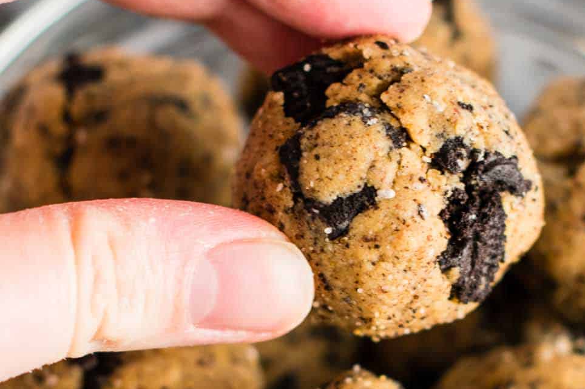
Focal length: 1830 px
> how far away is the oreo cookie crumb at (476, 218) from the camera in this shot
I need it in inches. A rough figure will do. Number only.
8
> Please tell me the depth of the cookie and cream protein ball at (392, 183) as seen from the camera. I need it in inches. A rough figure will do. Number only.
8
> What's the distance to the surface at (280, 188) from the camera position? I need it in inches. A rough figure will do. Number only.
8
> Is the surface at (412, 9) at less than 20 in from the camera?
Yes.
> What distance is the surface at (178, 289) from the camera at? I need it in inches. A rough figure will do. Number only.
8
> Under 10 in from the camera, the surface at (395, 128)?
Yes.
